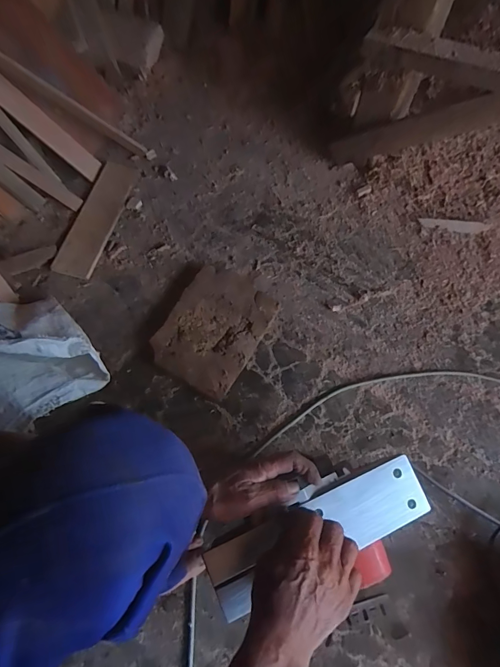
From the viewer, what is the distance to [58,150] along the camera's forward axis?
2.738 feet

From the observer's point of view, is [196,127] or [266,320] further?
[196,127]

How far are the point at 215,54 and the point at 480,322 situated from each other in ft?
2.99

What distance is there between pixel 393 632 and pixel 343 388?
1.190ft

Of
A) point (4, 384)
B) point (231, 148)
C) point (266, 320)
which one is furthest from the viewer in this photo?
point (231, 148)

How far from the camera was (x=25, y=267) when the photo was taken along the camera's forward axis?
29.61 inches

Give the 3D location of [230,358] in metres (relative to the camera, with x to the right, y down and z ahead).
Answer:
(-0.035, 0.047, 0.654)

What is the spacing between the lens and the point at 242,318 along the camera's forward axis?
2.278 feet

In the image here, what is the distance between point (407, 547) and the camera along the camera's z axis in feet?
1.77

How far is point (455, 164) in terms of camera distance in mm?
851

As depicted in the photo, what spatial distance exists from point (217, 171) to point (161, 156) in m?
0.14

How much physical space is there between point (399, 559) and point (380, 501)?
175 mm

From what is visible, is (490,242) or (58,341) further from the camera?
(490,242)

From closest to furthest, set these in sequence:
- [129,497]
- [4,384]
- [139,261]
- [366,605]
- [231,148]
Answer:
[129,497] < [366,605] < [4,384] < [139,261] < [231,148]

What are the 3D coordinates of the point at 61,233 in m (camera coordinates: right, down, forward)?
(-0.393, -0.202, 0.811)

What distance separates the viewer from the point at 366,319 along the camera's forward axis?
0.73m

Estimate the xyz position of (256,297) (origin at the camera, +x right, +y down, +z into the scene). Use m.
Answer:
(0.011, -0.062, 0.711)

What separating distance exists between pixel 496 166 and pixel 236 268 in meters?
0.58

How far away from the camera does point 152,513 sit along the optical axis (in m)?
0.19

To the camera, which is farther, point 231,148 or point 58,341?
point 231,148

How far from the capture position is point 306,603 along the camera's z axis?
0.31 metres

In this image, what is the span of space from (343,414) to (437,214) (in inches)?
19.52

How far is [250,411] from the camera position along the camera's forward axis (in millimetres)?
635
